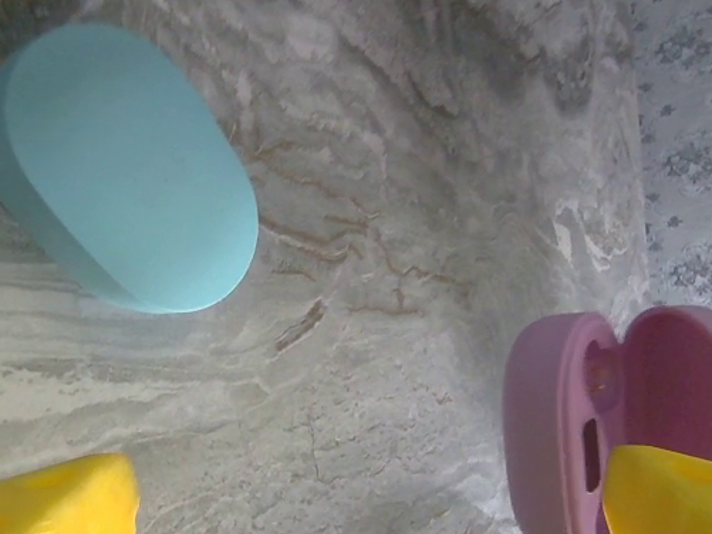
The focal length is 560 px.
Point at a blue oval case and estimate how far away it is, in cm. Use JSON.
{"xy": [104, 152], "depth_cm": 9.9}
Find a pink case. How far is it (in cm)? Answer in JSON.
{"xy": [685, 387], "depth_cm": 11.7}
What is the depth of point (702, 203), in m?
0.554
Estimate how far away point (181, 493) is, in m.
0.138
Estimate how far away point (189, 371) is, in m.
0.141
